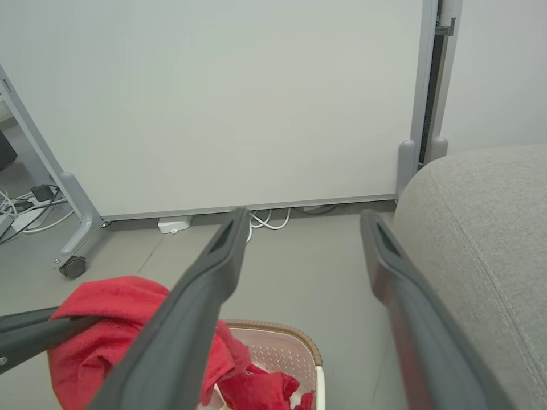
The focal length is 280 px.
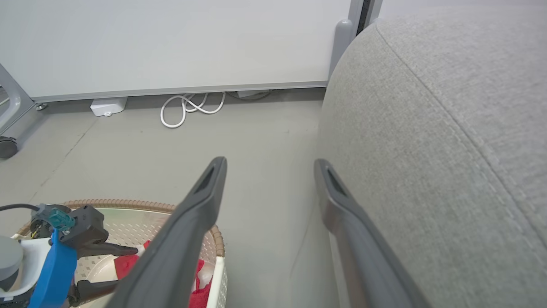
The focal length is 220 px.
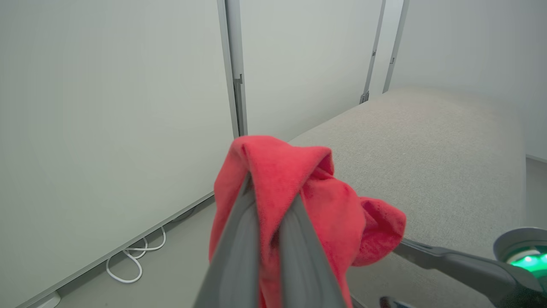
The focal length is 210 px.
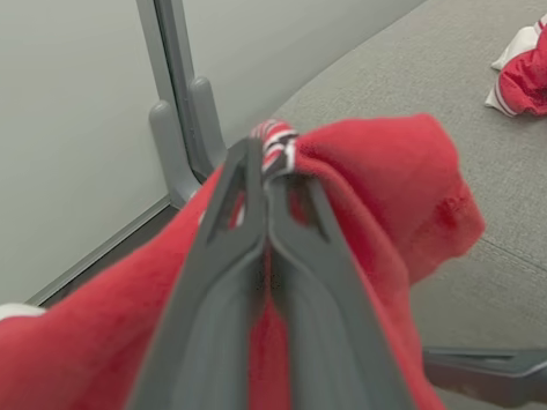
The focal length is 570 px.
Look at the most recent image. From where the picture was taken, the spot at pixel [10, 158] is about 0.675 m away.
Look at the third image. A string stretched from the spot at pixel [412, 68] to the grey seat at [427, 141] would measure 0.904 m.
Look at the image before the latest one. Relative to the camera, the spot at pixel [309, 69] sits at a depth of 0.975 m.
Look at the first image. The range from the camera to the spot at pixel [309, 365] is 0.386 m.
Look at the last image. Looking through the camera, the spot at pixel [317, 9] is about 0.989 m away.
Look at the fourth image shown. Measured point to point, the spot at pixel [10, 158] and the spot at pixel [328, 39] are 0.627 m apart.
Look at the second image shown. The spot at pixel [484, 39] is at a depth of 0.166 m.
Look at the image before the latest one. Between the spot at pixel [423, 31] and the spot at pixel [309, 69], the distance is 0.717 m.
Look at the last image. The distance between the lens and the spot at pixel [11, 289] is 0.759 m.
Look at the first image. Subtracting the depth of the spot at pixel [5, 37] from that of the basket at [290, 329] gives -0.228 m.
